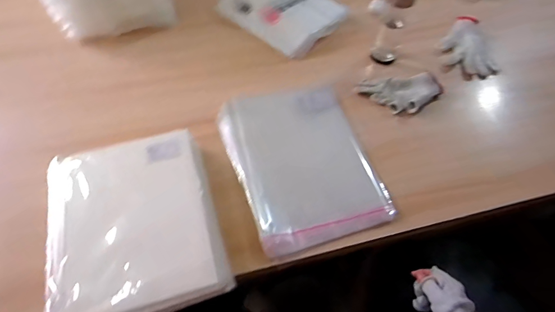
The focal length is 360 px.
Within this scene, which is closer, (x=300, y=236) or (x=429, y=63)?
(x=300, y=236)

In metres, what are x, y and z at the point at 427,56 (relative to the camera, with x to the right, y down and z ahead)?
(0.386, -0.255, 0.922)

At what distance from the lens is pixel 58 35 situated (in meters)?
0.940

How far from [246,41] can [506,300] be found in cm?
98.9

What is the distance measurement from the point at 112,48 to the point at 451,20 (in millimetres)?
934

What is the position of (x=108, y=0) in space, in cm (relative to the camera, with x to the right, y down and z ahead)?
(-41.1, -37.7, 87.8)

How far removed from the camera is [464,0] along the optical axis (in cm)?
104.9

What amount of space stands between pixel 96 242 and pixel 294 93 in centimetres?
48.7

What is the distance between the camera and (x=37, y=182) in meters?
0.703

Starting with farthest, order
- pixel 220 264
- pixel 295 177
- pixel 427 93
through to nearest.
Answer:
pixel 427 93 → pixel 295 177 → pixel 220 264

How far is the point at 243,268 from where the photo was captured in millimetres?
605

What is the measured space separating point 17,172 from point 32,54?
1.175ft

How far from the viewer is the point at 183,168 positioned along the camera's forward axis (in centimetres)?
62.5

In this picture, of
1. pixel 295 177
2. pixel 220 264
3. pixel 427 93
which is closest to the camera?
pixel 220 264

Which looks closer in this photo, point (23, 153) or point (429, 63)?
point (23, 153)

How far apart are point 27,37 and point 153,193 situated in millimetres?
653

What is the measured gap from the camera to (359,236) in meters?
0.648

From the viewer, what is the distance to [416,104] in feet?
2.556

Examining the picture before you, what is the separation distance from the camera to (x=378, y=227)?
65.2 cm

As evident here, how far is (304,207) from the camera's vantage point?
2.209 feet

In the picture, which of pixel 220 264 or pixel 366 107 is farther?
pixel 366 107

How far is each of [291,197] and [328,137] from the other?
156mm

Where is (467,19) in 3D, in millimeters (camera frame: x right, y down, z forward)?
(492, -352, 929)
